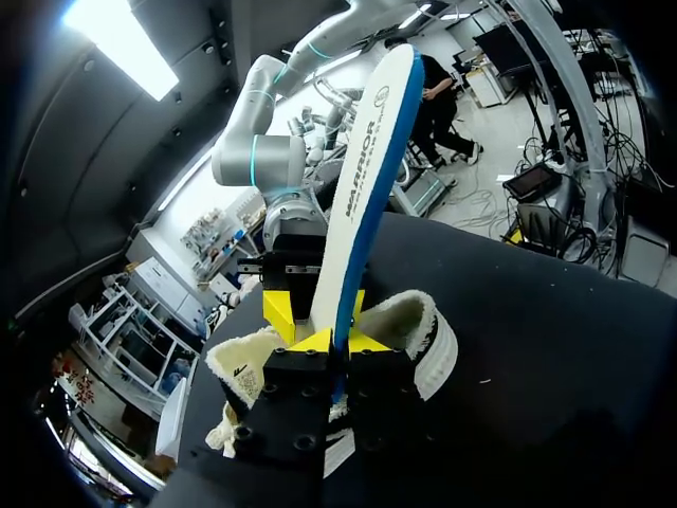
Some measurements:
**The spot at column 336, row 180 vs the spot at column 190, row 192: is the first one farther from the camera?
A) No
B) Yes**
A

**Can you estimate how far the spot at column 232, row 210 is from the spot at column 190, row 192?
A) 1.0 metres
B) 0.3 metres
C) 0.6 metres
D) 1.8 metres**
A

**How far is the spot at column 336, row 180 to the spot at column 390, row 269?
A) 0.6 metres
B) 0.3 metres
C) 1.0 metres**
C

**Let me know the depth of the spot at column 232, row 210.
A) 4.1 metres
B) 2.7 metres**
A

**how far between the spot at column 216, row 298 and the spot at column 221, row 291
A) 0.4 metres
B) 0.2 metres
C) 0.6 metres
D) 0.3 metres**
D

